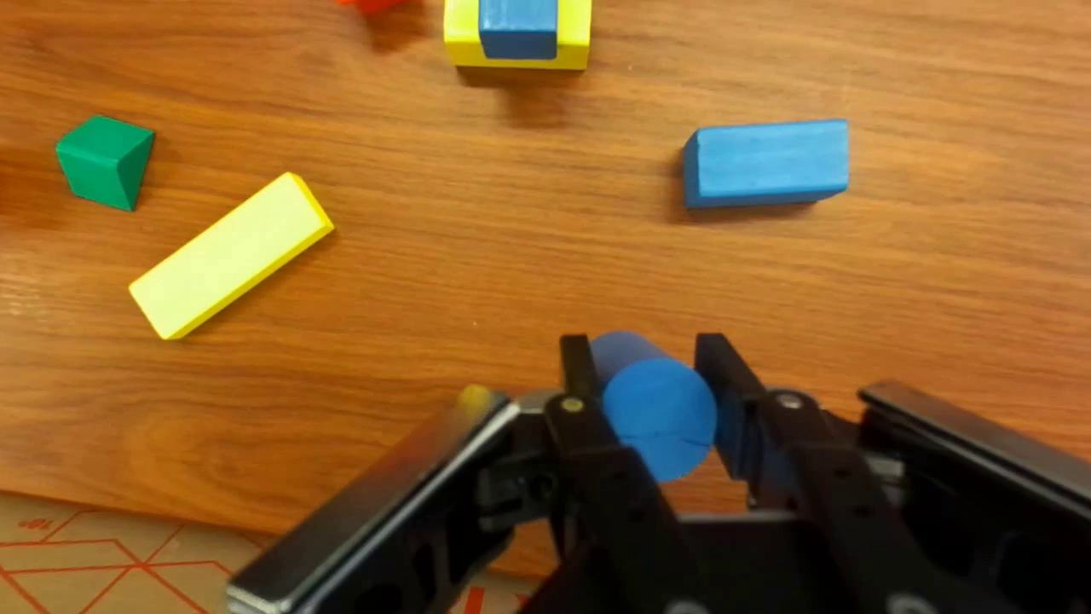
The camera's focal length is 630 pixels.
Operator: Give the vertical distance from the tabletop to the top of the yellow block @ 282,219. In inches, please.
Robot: about 0.7 inches
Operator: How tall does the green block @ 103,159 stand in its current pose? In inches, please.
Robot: about 0.8 inches
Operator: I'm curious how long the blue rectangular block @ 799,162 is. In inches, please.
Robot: about 2.6 inches
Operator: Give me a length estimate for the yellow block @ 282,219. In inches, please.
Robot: about 3.7 inches
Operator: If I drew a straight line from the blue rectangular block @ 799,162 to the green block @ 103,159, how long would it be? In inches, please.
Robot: about 12.0 inches
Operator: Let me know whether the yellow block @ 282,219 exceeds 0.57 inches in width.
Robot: yes
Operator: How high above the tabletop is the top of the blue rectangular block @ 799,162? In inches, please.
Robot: about 1.2 inches
